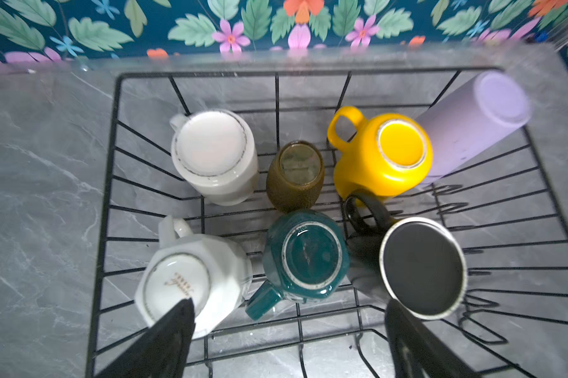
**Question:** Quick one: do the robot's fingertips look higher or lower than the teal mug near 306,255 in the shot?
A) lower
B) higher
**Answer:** A

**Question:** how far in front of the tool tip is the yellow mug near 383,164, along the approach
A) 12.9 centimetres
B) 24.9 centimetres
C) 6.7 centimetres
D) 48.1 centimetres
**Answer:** A

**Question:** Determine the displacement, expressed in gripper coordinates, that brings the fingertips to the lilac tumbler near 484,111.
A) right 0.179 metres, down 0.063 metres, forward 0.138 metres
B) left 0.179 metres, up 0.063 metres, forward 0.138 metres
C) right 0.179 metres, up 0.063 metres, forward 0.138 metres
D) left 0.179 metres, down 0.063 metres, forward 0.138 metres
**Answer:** C

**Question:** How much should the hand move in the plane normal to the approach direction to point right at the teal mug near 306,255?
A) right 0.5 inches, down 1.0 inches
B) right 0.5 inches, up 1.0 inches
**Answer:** A

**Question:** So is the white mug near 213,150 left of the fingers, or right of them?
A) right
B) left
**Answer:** B

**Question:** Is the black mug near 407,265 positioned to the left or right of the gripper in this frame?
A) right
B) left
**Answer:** A

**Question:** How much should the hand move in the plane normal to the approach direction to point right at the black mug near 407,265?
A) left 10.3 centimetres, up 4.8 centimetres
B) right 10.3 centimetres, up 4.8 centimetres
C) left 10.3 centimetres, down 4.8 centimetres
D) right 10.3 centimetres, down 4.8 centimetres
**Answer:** D

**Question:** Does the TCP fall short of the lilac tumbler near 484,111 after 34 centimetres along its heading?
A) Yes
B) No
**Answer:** B

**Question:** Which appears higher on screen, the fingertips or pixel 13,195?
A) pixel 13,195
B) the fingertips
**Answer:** A

